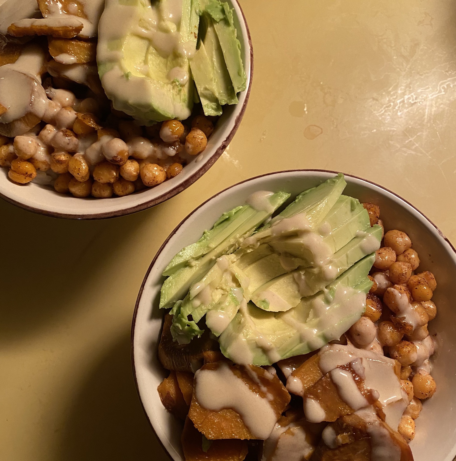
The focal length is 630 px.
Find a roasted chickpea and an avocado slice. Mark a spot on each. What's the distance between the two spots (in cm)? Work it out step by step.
Roasted chickpea: pixel (396, 298), depth ≈ 28.1 cm
Avocado slice: pixel (299, 322), depth ≈ 26.9 cm
Gap in the image plane ≈ 4.6 cm
Depth gap = 28.1 - 26.9 = 1.2 cm
Straight-line distance = √(gap in the image plane² + depth gap²) = √(4.6² + 1.2²) = 4.8 cm
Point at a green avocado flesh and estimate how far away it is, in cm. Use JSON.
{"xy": [276, 275], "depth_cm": 27.7}
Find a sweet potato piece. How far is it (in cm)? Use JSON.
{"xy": [230, 416], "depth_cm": 26.1}
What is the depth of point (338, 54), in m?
0.365
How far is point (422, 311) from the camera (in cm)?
28.6
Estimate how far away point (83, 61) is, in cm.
27.7
